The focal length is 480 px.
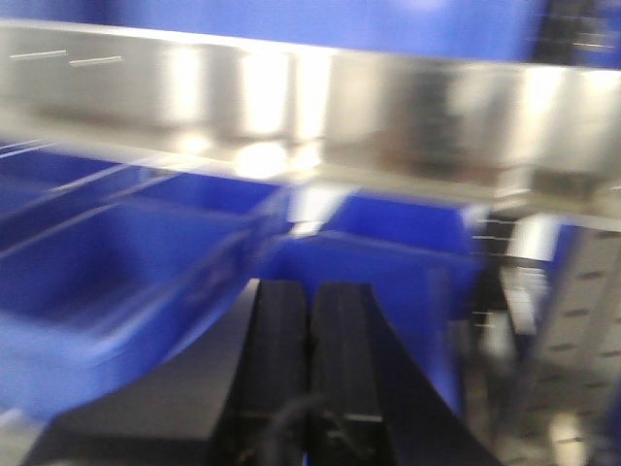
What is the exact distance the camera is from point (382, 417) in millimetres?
70

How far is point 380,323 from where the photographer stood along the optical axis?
0.098 metres

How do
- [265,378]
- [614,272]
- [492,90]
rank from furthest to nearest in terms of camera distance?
[614,272] > [492,90] > [265,378]

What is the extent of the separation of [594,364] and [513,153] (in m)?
0.403

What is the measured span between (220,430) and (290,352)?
3.0 cm

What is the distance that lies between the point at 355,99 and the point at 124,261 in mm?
803

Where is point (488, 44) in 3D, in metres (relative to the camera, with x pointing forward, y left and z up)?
(0.370, -0.145, 0.128)

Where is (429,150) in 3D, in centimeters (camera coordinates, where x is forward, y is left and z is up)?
(34.3, -9.3, 4.3)

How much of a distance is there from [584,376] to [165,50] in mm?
607

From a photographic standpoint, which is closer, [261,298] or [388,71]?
[261,298]

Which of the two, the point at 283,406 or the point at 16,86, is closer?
the point at 283,406

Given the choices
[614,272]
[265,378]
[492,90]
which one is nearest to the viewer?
[265,378]

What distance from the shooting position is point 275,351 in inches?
3.56

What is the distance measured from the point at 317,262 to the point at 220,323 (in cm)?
87.3

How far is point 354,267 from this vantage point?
954mm

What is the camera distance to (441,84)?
0.326 meters

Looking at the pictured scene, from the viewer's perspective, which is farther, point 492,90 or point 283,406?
point 492,90

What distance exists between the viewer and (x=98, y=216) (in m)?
0.967

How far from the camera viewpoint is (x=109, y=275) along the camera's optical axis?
1.006m

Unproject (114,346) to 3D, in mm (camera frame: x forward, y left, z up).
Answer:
(660, 254, -184)

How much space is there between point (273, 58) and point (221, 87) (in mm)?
47

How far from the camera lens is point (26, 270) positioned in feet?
2.851

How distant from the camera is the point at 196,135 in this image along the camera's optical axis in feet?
1.268
